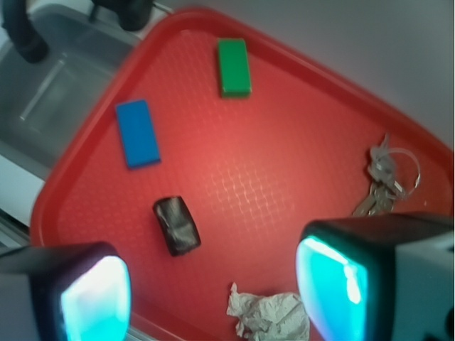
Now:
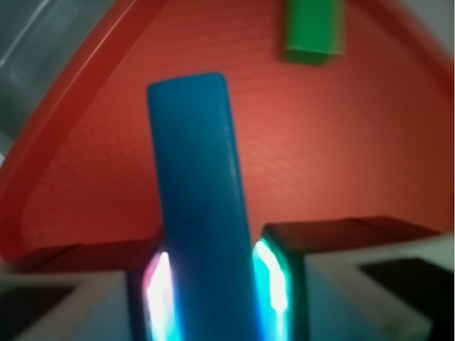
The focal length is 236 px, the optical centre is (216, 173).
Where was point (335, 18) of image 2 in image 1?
[248, 69]
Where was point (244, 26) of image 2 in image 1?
[196, 81]
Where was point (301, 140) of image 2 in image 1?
[241, 143]
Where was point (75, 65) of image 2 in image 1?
[95, 113]
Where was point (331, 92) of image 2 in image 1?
[255, 113]
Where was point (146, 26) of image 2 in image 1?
[135, 87]
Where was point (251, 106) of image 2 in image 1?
[207, 127]
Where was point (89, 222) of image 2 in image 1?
[109, 215]
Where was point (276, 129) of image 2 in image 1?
[224, 139]
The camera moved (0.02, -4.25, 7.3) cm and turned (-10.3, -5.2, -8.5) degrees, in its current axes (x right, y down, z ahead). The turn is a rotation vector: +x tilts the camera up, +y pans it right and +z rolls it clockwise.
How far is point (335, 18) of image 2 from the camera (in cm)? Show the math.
Match in image 1: (248, 69)
Lens distortion: too large to triangulate
Estimated depth ≈ 12.5 cm
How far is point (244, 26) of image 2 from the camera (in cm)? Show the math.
Match in image 1: (196, 81)
Lens distortion: too large to triangulate
Estimated depth ≈ 13.7 cm
